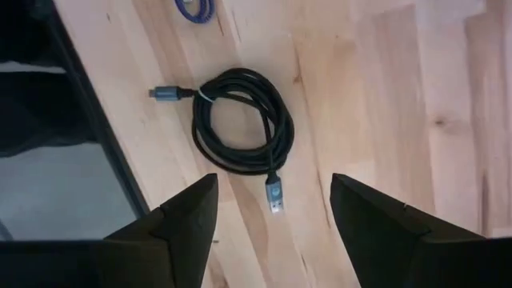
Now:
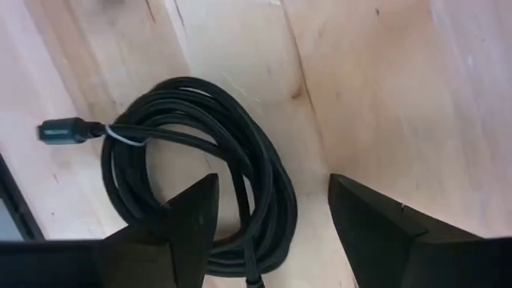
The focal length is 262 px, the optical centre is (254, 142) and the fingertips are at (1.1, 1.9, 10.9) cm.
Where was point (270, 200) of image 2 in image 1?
[282, 130]
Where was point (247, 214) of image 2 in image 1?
[269, 137]
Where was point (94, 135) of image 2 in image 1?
[187, 96]
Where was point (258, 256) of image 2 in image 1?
[274, 161]
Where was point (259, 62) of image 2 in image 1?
[278, 63]
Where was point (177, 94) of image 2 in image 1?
[240, 76]
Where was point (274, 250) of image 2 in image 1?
[280, 155]
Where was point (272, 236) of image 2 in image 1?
[282, 150]
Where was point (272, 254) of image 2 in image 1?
[279, 157]
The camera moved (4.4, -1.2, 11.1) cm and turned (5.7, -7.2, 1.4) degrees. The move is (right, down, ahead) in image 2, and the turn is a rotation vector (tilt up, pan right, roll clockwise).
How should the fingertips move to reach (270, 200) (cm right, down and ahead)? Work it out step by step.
Same point in image 1: (282, 130)
Lens distortion: small
Without the rotation = (282, 130) rotated by (-5.7, 7.2, -1.4) degrees = (316, 155)
Parallax in x = 316 - 270 = 46 px
Pixels from centre = 316 - 254 = 62 px
Depth = (focal length · move right - pixels from centre · move ahead) / parallax = (262 · 4.4 - 62 · 11.1) / 46 = (1152.8 - 688.2) / 46 = 464.6 / 46 = 10.1 cm
Right of the camera = (x - centre x) · depth / focal length = (270 - 254) · 10.1 / 262 = 0.6 cm
Down from the camera = (y - centre y) · depth / focal length = (200 - 142) · 10.1 / 262 = 2.2 cm
Offset = (right, down, depth) - fingertips = (0.6, 2.2, 10.1) - (1.1, 1.9, 10.9) = (-0.5, 0.3, -0.8) cm
Between the fingers? yes
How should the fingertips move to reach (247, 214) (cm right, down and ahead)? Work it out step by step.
Same point in image 1: (269, 137)
Lens distortion: small
Without the rotation = (269, 137) rotated by (-5.7, 7.2, -1.4) degrees = (303, 162)
Parallax in x = 303 - 247 = 56 px
Pixels from centre = 303 - 254 = 49 px
Depth = (focal length · move right - pixels from centre · move ahead) / parallax = (262 · 4.4 - 49 · 11.1) / 56 = (1152.8 - 543.9) / 56 = 608.9 / 56 = 10.9 cm
Right of the camera = (x - centre x) · depth / focal length = (247 - 254) · 10.9 / 262 = -0.3 cm
Down from the camera = (y - centre y) · depth / focal length = (214 - 142) · 10.9 / 262 = 3.0 cm
Offset = (right, down, depth) - fingertips = (-0.3, 3.0, 10.9) - (1.1, 1.9, 10.9) = (-1.4, 1.1, 0.0) cm
Between the fingers? maybe
